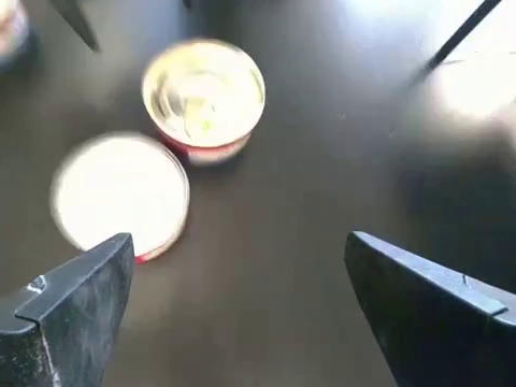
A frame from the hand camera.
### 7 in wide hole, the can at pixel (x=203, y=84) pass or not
yes

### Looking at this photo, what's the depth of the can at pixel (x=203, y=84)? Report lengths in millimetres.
261 mm.

